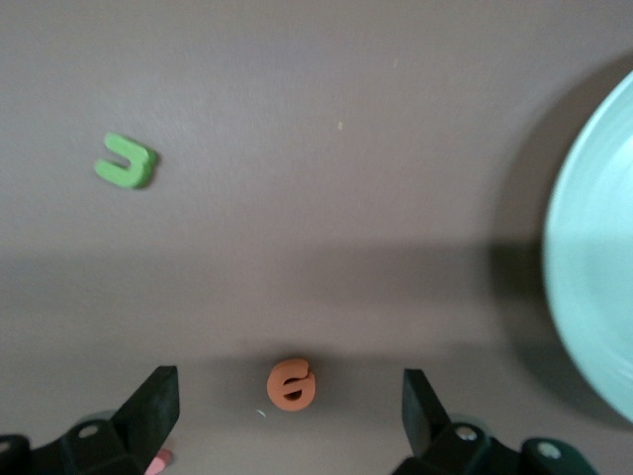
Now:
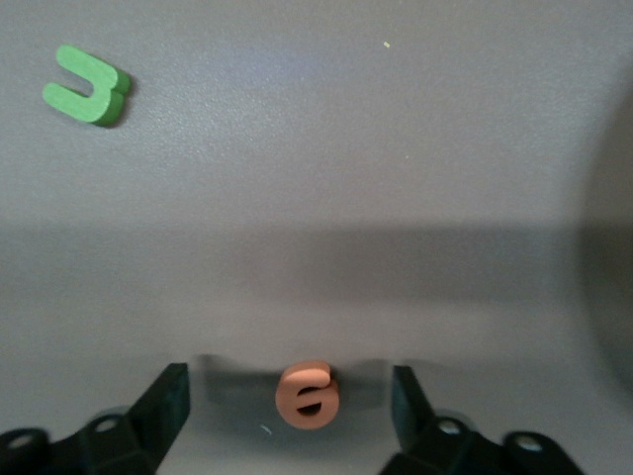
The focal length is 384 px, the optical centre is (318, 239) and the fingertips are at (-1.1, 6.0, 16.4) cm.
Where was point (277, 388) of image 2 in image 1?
[268, 379]
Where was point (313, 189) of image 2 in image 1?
[290, 230]
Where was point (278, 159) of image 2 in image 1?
[264, 209]
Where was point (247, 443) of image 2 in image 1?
[245, 423]
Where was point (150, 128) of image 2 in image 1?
[171, 189]
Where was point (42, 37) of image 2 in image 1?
[94, 127]
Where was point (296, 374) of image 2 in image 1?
[282, 368]
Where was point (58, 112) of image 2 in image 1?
[105, 180]
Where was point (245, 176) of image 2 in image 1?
[240, 222]
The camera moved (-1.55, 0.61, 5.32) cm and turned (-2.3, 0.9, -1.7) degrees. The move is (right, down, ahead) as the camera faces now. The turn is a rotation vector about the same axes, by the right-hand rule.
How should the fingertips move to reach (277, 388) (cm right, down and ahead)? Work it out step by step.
In image 1: (268, 379)
Lens distortion: small
With the camera's turn undone = (268, 379) rotated by (2.3, -0.9, 1.7) degrees = (259, 360)
Shift in y = 360 - 388 = -28 px
Pixels from centre = 360 - 239 = 121 px
Depth = (focal length * move down - pixels from centre * move ahead) / shift = (384 * 0.61 - 121 * 5.32) / (-28) = (234.24 - 643.72) / (-28) = -409.48 / (-28) = 14.6 cm
Right of the camera = (x - centre x) * depth / focal length = (277 - 318) * 14.6 / 384 = -1.6 cm
Down from the camera = (y - centre y) * depth / focal length = (388 - 239) * 14.6 / 384 = 5.7 cm
Offset = (right, down, depth) - fingertips = (-1.6, 5.7, 14.6) - (-1.1, 6.0, 16.4) = (-0.5, -0.3, -1.8) cm
Between the fingers? yes
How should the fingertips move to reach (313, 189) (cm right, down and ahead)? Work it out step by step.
In image 1: (290, 230)
Lens distortion: small
With the camera's turn undone = (290, 230) rotated by (2.3, -0.9, 1.7) degrees = (284, 214)
Shift in x = 284 - 313 = -29 px
Pixels from centre = 284 - 318 = -34 px
Depth = (focal length * move right - pixels from centre * move ahead) / shift = (384 * (-1.55) - (-34) * 5.32) / (-29) = (-595.2 - (-180.88)) / (-29) = -414.32 / (-29) = 14.3 cm
Right of the camera = (x - centre x) * depth / focal length = (313 - 318) * 14.3 / 384 = -0.2 cm
Down from the camera = (y - centre y) * depth / focal length = (189 - 239) * 14.3 / 384 = -1.9 cm
Offset = (right, down, depth) - fingertips = (-0.2, -1.9, 14.3) - (-1.1, 6.0, 16.4) = (0.9, -7.9, -2.1) cm
Between the fingers? no
